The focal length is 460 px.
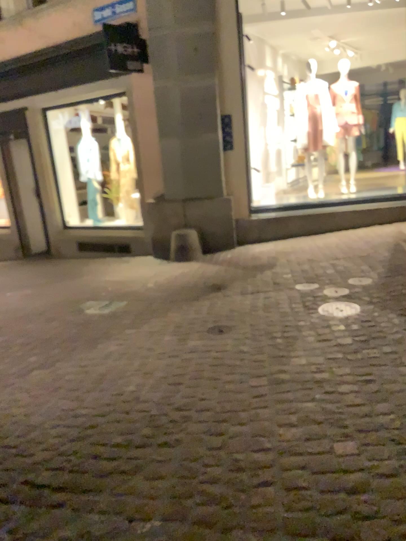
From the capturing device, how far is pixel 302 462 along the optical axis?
1834mm

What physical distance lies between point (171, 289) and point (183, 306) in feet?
2.11

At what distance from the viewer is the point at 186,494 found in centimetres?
175

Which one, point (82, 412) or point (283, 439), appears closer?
point (283, 439)

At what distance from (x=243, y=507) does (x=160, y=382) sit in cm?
116

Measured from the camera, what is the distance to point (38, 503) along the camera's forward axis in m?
1.82

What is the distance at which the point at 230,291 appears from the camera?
171 inches

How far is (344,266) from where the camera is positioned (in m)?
4.57

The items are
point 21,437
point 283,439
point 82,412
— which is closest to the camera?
point 283,439

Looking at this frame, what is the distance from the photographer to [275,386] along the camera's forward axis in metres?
2.48

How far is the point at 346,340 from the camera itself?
293 cm

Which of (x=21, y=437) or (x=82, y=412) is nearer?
(x=21, y=437)

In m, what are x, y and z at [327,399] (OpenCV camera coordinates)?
(0.63, 0.67, 2.27)

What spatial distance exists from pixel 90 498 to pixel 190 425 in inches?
23.3

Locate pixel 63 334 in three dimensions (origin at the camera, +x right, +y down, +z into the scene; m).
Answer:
(-1.17, 0.58, 3.84)

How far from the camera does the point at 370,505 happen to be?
1.59m

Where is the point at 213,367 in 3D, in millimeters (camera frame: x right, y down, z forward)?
(71, 639, 2822)

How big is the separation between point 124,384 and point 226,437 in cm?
89

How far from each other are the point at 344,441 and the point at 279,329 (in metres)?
1.37

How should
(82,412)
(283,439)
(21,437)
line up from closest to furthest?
1. (283,439)
2. (21,437)
3. (82,412)

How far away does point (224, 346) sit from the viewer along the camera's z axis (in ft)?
10.2

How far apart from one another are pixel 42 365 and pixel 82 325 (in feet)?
2.67
